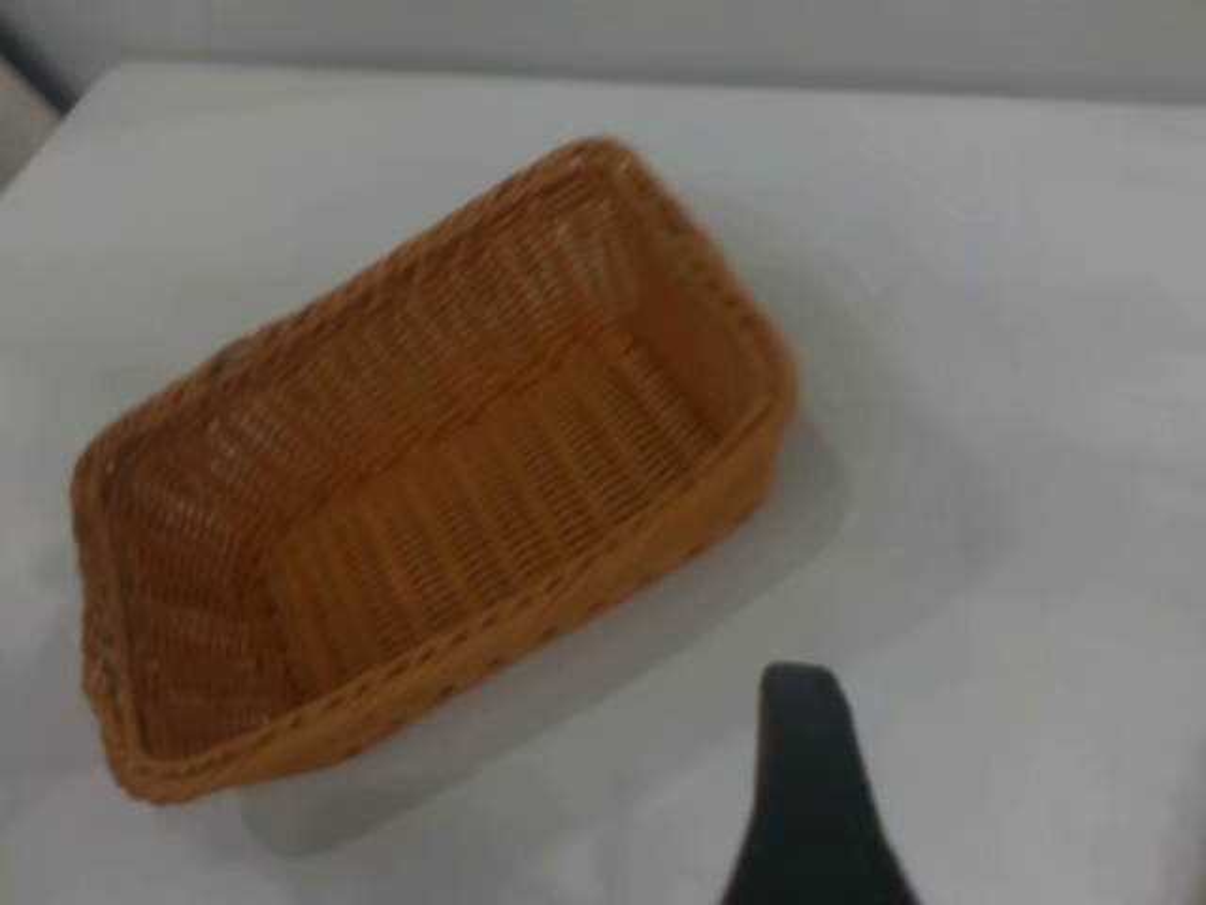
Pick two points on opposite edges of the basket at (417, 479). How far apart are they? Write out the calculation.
Real size ≈ 28.3 cm
Edge pixels: (85, 677), (738, 286)
Size in the image = √((738 - 85)² + (677 - 286)²) = 761 px
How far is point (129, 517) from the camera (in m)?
0.49
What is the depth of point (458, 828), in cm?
43.5
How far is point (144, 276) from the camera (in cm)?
70.3
